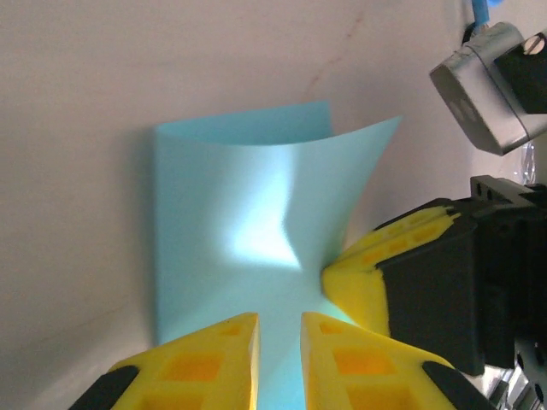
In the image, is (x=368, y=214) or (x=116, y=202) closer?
(x=116, y=202)

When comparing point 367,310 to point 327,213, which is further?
point 327,213

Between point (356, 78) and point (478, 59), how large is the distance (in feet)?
0.188

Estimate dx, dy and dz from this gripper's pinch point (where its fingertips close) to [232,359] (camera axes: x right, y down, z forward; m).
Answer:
(-0.010, -0.004, -0.027)

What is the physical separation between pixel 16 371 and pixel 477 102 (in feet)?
0.525

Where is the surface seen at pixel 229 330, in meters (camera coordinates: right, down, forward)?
(-0.011, 0.030, 0.079)

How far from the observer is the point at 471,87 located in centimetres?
11.8

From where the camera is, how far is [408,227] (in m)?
0.152

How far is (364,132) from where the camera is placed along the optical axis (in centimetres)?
17.2

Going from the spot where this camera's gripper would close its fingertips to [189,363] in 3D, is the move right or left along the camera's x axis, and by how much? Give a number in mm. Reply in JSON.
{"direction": "left", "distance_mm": 20}

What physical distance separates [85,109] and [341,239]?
0.124 metres

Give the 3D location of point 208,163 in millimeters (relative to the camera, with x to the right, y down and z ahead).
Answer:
(-22, -14, 111)

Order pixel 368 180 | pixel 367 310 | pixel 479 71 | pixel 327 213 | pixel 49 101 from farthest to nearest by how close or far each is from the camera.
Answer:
pixel 368 180 > pixel 327 213 > pixel 367 310 > pixel 479 71 > pixel 49 101

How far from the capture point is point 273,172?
132 millimetres

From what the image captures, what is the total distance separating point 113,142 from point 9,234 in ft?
0.107

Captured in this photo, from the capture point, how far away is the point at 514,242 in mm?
119

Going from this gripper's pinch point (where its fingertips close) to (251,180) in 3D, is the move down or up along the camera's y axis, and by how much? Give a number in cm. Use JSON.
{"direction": "up", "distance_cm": 4.4}

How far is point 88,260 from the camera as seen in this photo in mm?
90

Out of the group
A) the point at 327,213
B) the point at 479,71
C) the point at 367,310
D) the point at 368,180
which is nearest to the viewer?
the point at 479,71

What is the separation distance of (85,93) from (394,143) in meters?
0.161

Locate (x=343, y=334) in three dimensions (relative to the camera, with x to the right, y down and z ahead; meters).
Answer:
(0.016, 0.029, 0.076)

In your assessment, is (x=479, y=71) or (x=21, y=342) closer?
(x=21, y=342)

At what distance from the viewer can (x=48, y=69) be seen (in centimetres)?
7.9

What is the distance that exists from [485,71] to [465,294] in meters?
0.080

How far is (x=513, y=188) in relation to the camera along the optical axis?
0.481 ft

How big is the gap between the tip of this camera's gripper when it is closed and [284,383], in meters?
0.074

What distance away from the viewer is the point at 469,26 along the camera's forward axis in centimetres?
24.8
